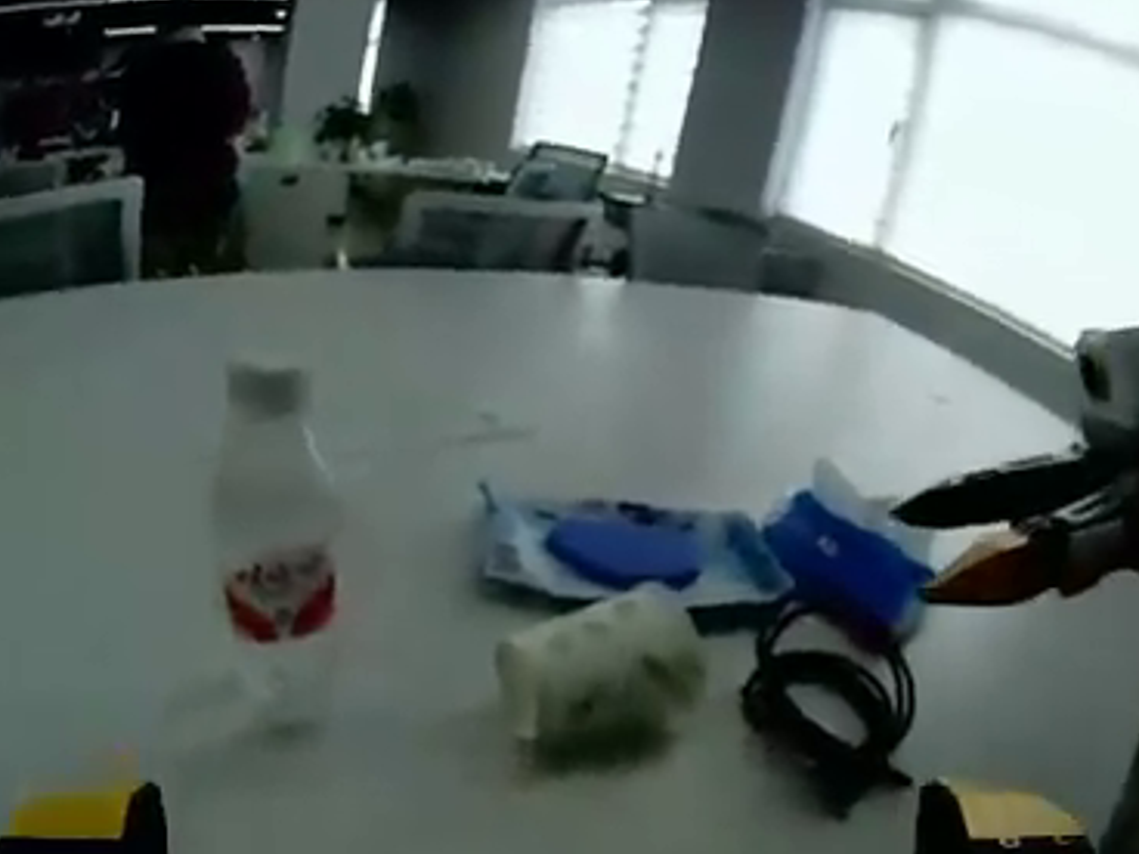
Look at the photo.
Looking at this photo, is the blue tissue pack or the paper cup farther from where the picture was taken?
Comparing the paper cup and the blue tissue pack, the more distant object is the blue tissue pack.
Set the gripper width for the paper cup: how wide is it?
The paper cup is approximately 103 millimetres in width.
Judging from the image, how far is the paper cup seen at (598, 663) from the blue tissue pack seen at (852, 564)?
The direct distance between the paper cup and the blue tissue pack works out to 258 millimetres.
